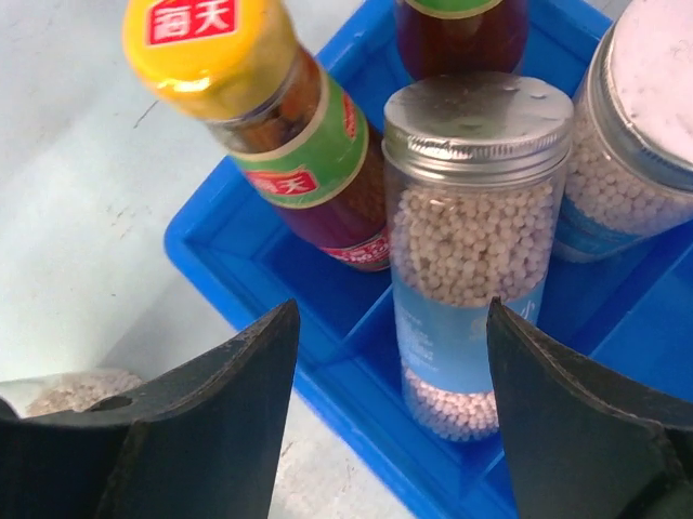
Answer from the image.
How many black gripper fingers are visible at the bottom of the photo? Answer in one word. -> Two
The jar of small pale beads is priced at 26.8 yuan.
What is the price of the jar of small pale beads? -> The jar of small pale beads costs 26.8 yuan.
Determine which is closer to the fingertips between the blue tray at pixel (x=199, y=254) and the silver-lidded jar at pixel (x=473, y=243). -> The silver-lidded jar.
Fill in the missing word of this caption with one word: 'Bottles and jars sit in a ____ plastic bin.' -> Blue
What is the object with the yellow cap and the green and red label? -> A sauce bottle
